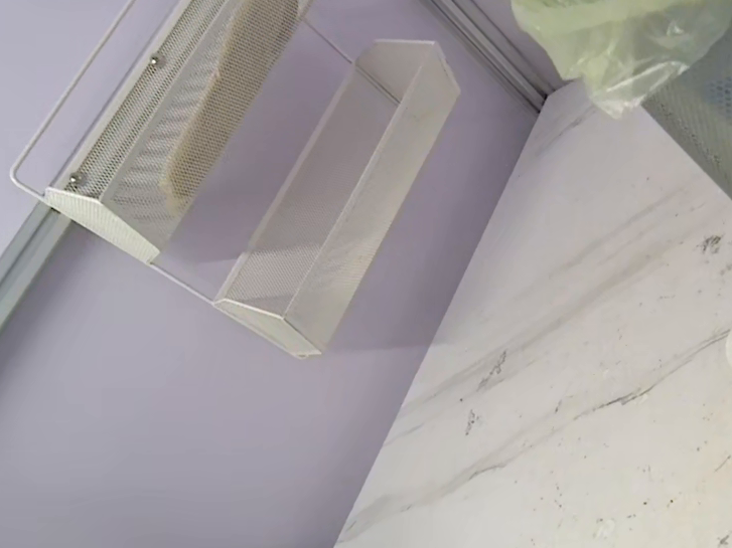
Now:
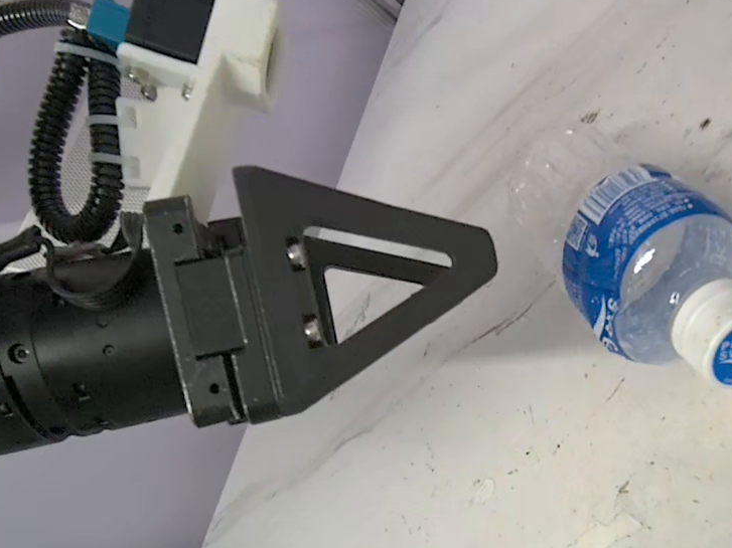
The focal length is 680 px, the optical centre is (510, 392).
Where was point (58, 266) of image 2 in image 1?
moved
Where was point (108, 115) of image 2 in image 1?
moved
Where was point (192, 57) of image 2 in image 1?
moved
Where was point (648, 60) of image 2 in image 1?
out of view
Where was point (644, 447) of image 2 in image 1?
out of view
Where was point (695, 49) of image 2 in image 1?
out of view
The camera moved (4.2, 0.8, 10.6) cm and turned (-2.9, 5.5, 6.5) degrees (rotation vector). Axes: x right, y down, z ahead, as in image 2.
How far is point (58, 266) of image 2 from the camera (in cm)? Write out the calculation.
Match in image 1: it moved, so can't triangulate
Depth by eye ≈ 21.6 cm
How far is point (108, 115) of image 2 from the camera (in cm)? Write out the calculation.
Match in image 1: it moved, so can't triangulate
Depth by eye ≈ 23.1 cm
